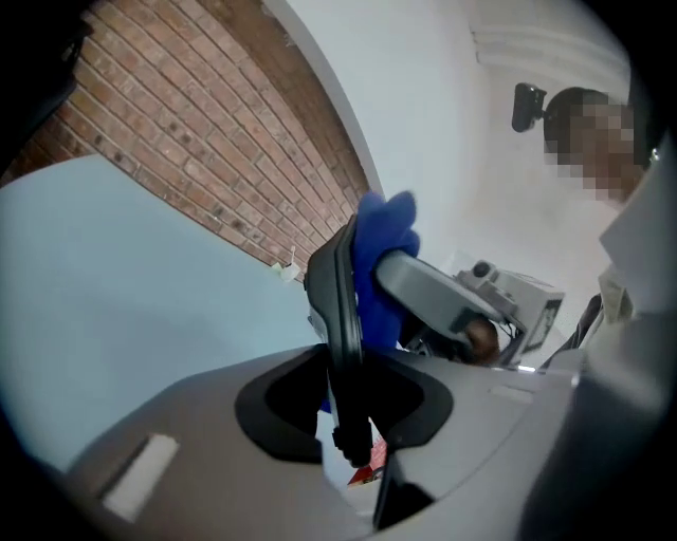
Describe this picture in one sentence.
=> A tilted wide-angle view past dark gripper jaws shows something blue and glove-like against a grey device, with red brickwork on one side and a pixelated face on the other.
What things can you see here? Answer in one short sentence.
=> There is a brick wall, a blue glove, a dark gripper, a person with a blurred face, white walls and some grey and white equipment.
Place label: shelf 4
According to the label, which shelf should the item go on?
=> Shelf 4
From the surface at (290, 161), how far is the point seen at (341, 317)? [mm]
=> 668
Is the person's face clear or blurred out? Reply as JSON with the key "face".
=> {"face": "blurred out"}
